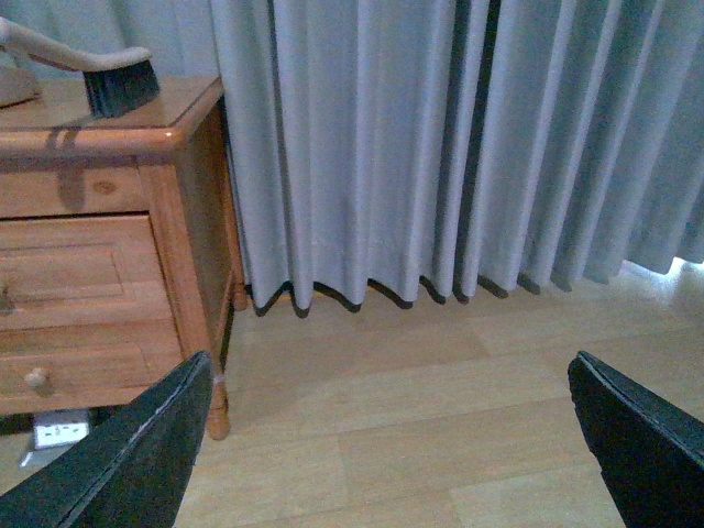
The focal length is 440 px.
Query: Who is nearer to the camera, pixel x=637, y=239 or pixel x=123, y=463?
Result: pixel x=123, y=463
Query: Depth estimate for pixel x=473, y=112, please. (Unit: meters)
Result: 0.83
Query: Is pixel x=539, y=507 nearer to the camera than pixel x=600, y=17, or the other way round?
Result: pixel x=539, y=507
